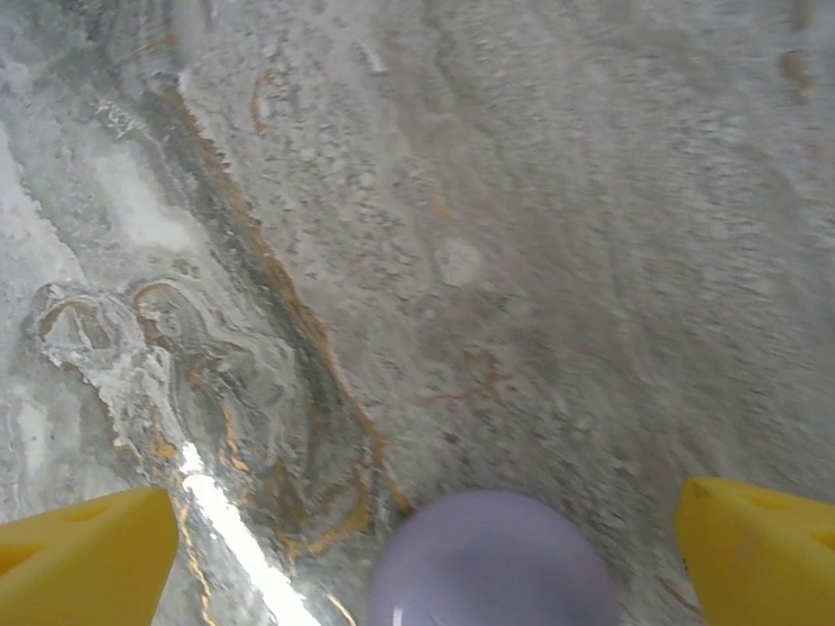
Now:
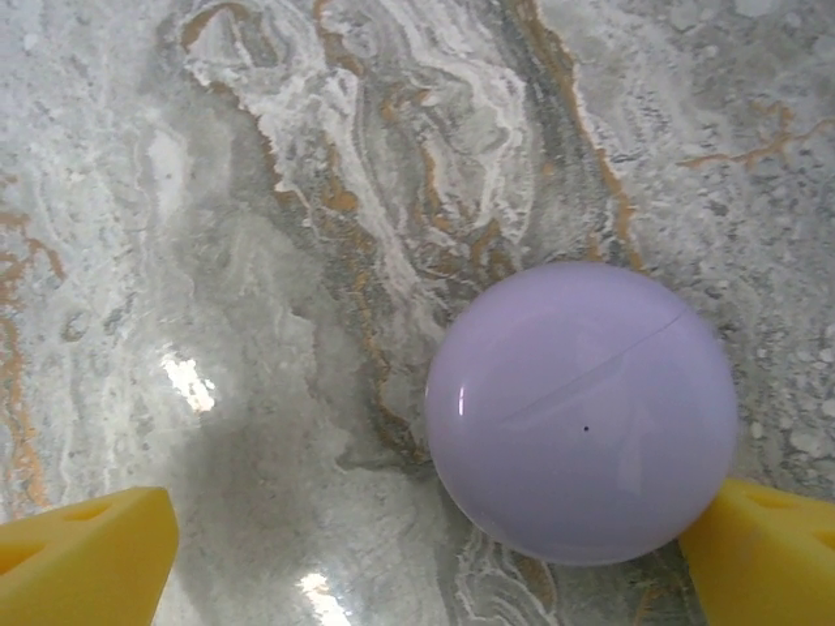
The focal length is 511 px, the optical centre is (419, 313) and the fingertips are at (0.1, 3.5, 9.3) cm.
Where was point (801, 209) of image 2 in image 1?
[516, 435]
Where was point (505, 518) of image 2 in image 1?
out of view
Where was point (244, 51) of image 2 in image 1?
[85, 337]
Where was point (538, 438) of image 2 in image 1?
out of view
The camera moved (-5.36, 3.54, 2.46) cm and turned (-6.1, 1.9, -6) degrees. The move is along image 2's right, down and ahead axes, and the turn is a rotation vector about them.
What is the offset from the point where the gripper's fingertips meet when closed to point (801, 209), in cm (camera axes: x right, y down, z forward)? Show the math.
In image 1: (516, 435)
Lens distortion: small
Without the rotation = (516, 435) rotated by (6.1, -1.9, 6) degrees = (487, 387)
Shift in x = 487 − 801 = -314 px
Pixels from centre = 487 − 419 = 68 px
Depth = (focal length × move right − pixels from centre × move ahead) / shift = (511 × (-5.36) − 68 × 2.46) / (-314) = (-2738.96 − 167.28) / (-314) = -2906.24 / (-314) = 9.3 cm
Right of the camera = (x − centre x) × depth / focal length = (801 − 419) × 9.3 / 511 = 7.0 cm
Down from the camera = (y − centre y) × depth / focal length = (209 − 313) × 9.3 / 511 = -1.9 cm
Offset = (right, down, depth) − fingertips = (7.0, -1.9, 9.3) − (0.1, 3.5, 9.3) = (6.9, -5.4, 0.0) cm
Between the fingers? no
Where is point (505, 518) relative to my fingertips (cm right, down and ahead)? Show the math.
In image 1: out of view, so can't triangulate
Depth by eye ≈ 7.9 cm
Right of the camera = (x − centre x) × depth / focal length = (505 − 419) × 7.9 / 511 = 1.3 cm
Down from the camera = (y − centre y) × depth / focal length = (518 − 313) × 7.9 / 511 = 3.2 cm
Offset = (right, down, depth) − fingertips = (1.3, 3.2, 7.9) − (0.1, 3.5, 9.3) = (1.2, -0.3, -1.4) cm
Between the fingers? yes
